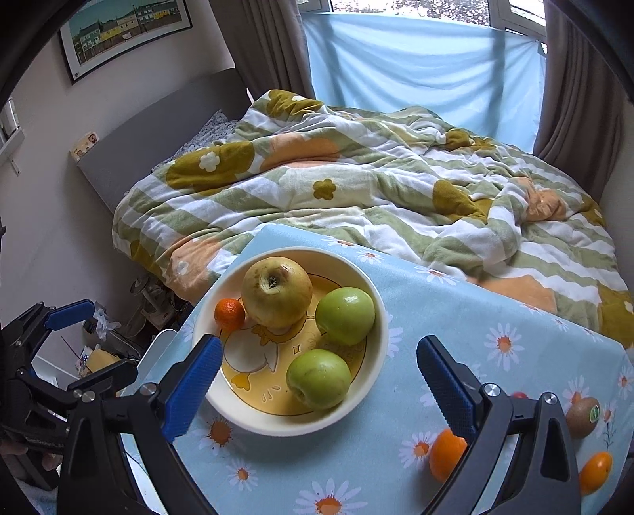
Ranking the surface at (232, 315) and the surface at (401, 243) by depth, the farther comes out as the surface at (401, 243).
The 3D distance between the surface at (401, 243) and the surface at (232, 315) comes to 39cm.
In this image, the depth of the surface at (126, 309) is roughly 101cm.
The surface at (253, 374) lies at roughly 23cm from the camera.
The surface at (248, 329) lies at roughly 26cm from the camera.
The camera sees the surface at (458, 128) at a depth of 81cm.
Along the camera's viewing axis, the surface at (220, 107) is 110cm out.
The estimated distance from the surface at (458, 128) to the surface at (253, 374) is 117cm.
